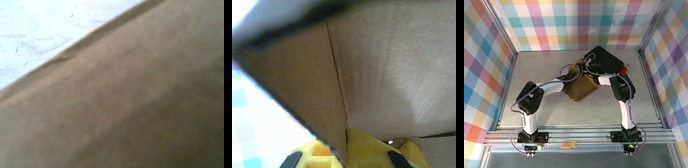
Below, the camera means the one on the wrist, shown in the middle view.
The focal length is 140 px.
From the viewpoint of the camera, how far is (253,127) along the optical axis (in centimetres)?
66.7

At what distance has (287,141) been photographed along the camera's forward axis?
2.187 feet

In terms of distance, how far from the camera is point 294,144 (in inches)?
26.24

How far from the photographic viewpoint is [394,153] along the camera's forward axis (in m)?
0.062

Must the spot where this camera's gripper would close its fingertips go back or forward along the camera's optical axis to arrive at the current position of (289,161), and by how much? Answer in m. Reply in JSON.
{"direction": "back", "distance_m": 0.035}

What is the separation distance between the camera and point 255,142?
670 millimetres

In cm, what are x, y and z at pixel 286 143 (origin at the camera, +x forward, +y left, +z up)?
(66.7, 27.3, -28.9)

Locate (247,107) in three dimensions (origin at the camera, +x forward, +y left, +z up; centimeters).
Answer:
(66.4, 46.4, -11.1)

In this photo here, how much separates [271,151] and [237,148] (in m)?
0.167

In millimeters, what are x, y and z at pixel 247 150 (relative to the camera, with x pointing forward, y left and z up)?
(672, 469, -327)

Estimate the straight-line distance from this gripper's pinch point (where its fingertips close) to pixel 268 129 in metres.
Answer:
0.702

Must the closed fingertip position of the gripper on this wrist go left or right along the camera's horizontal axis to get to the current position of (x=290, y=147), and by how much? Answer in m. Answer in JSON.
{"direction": "left", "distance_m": 0.254}

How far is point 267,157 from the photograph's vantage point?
26.45 inches

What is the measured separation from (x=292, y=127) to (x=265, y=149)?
0.175 m

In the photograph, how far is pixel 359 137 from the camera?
0.254ft

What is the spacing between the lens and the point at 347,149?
0.066 metres

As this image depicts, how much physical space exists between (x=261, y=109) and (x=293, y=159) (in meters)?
0.716

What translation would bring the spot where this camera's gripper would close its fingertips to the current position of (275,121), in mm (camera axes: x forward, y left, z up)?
(572, 328, -144)

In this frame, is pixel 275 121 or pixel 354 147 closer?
pixel 354 147

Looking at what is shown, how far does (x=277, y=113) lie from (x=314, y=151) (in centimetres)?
67.6

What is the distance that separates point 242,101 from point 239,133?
16.0 cm

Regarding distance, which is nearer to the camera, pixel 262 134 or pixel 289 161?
pixel 289 161

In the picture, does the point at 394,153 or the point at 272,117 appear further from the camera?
the point at 272,117

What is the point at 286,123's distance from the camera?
0.664m
